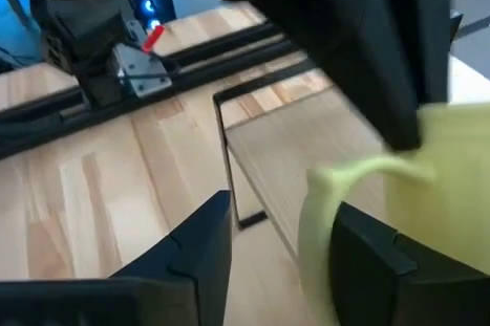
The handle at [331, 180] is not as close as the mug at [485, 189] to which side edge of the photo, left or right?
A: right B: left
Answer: A
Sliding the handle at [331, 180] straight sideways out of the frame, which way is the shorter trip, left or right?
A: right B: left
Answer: A
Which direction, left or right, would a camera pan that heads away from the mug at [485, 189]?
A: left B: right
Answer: A
